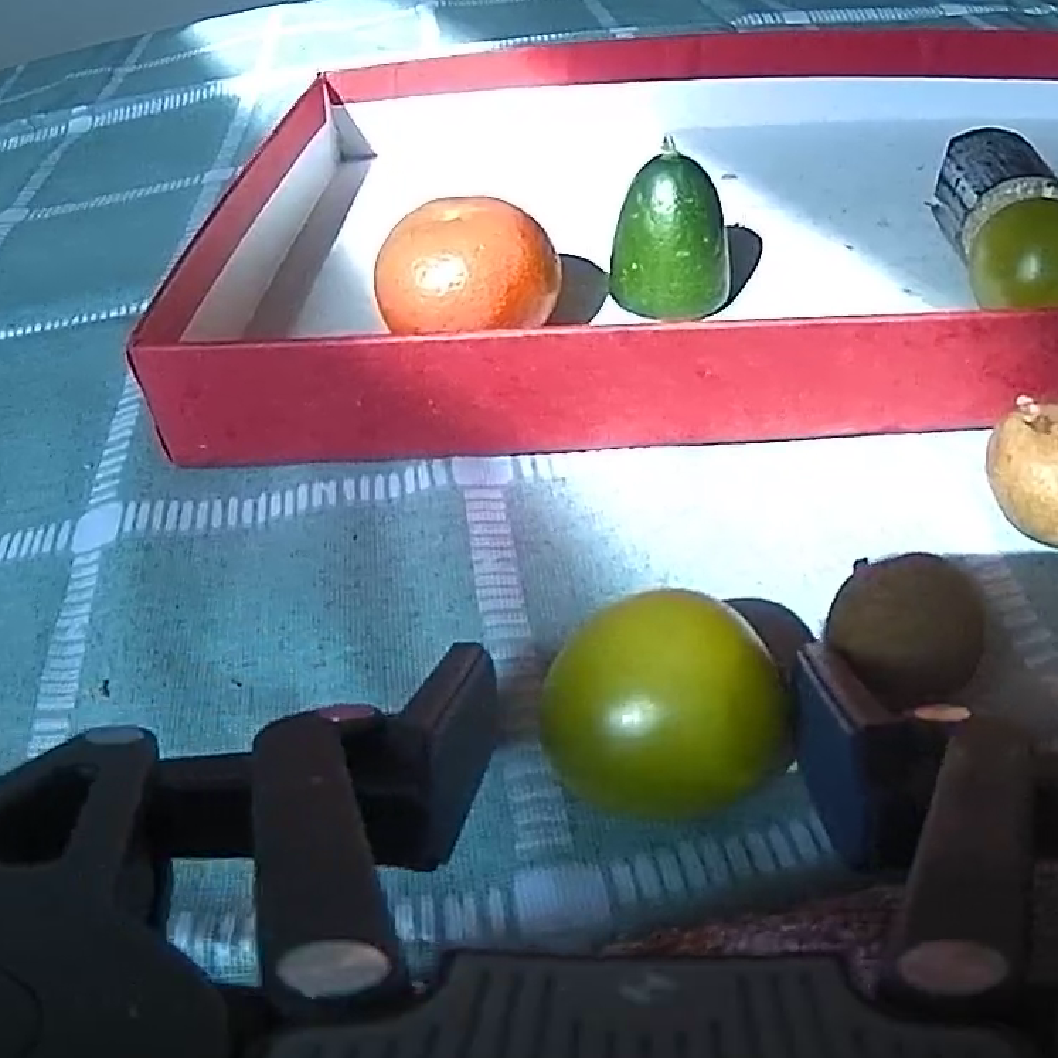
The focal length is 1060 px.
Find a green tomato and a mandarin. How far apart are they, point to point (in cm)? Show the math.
Green tomato: pixel (1031, 254), depth ≈ 23.6 cm
Mandarin: pixel (469, 268), depth ≈ 23.2 cm
Offset in the image plane ≈ 13.0 cm
Depth offset = 23.6 − 23.2 = 0.4 cm
Distance = √(offset in the image plane² + depth offset²) = √(13.0² + 0.4²) = 13.0 cm
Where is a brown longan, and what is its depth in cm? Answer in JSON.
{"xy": [908, 626], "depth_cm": 15.7}
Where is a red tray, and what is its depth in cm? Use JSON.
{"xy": [674, 400], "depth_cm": 21.5}
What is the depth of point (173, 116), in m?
0.438
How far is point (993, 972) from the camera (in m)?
0.059
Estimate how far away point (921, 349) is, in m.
0.206
